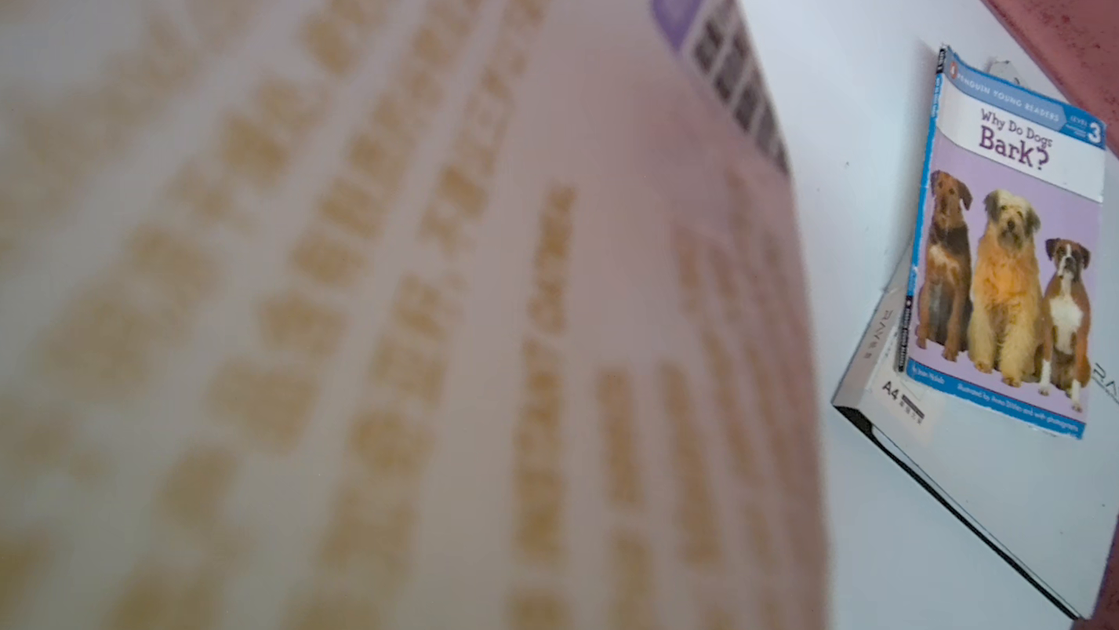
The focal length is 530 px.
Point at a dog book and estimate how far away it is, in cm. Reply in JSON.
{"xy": [998, 315], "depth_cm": 36.3}
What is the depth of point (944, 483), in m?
0.35
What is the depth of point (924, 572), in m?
0.35
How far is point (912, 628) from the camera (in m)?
0.34
